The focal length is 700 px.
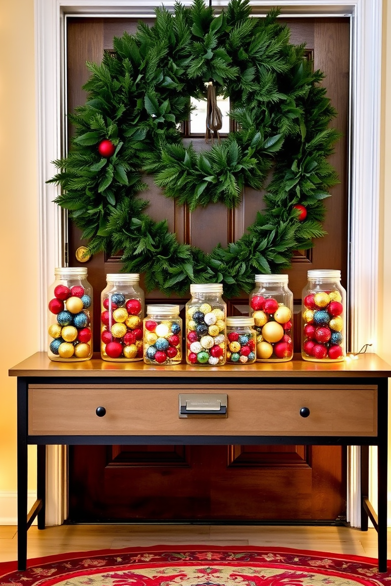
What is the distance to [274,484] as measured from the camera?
2981 mm

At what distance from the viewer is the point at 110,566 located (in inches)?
98.5

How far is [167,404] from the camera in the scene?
7.96 ft

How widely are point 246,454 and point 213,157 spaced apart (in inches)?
49.3

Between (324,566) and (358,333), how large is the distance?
94 cm

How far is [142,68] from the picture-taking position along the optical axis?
279 centimetres

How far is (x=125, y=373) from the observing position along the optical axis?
2.40 metres

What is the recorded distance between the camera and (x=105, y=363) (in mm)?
2561

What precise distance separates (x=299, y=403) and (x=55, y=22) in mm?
1801

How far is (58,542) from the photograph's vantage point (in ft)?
9.07

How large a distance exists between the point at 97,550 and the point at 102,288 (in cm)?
106

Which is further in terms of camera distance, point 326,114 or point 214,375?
point 326,114

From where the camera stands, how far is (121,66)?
111 inches

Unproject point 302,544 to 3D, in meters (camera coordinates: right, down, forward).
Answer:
(0.42, 0.99, 2.72)

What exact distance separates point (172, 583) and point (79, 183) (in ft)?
5.05

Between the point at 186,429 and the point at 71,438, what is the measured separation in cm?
40

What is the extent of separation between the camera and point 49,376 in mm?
2424

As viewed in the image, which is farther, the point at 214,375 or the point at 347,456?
the point at 347,456

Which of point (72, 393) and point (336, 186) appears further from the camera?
point (336, 186)

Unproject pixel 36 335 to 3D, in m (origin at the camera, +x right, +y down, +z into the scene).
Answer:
(-0.67, 0.18, 2.95)

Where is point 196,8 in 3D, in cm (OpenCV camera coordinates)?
(0, -111, 277)
